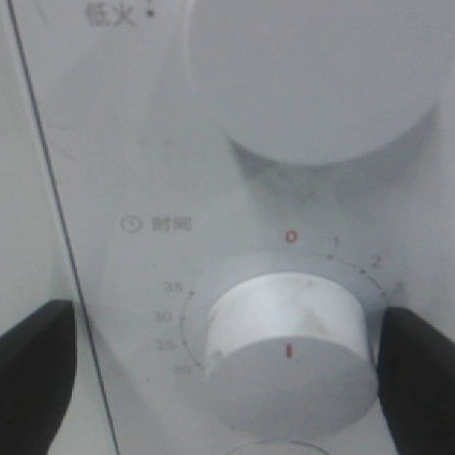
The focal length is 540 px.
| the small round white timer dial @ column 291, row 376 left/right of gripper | right |
